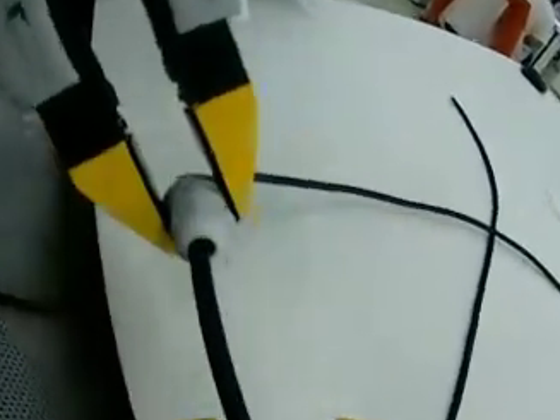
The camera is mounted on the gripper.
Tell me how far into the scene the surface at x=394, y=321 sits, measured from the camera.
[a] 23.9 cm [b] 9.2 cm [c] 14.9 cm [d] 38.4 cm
a
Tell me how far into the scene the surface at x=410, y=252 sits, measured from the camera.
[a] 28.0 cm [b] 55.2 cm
a
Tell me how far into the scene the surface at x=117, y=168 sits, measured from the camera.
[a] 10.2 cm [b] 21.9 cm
a
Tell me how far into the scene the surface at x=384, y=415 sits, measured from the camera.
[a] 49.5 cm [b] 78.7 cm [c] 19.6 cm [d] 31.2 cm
c
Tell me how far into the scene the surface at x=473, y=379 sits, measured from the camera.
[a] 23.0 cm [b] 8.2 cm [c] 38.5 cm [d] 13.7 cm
a
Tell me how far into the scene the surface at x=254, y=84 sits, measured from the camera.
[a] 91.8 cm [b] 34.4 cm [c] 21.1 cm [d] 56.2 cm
b
